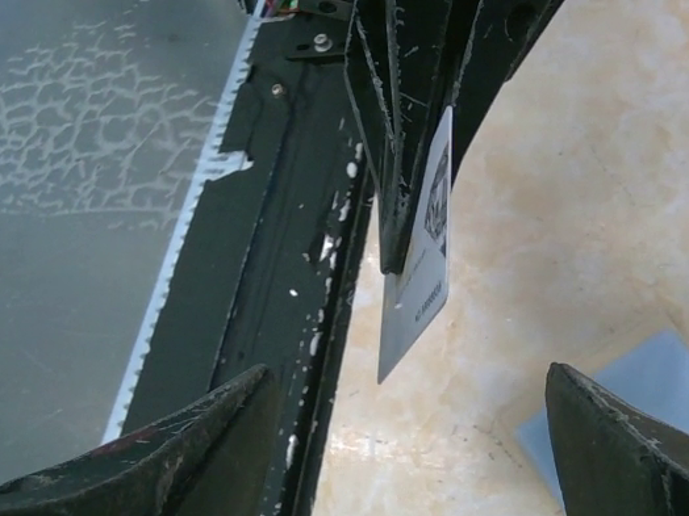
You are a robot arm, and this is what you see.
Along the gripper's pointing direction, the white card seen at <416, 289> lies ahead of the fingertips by 0.026 m.
